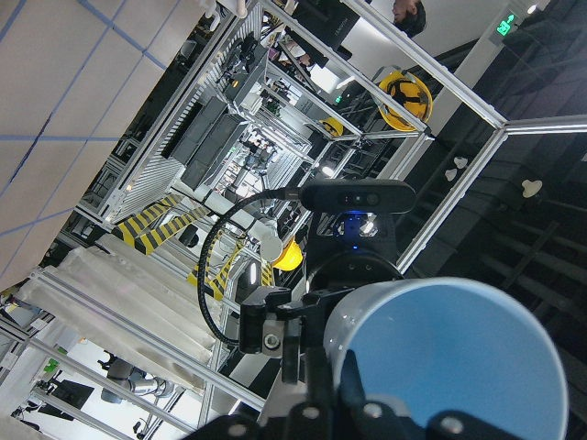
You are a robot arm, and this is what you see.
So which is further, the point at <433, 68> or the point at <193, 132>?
the point at <193, 132>
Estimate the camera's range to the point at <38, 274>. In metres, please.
1.32 meters
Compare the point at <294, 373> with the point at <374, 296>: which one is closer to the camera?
the point at <374, 296>
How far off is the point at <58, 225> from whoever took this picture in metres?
1.23 meters
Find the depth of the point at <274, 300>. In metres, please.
0.26 meters
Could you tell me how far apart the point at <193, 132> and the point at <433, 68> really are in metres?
1.35 meters
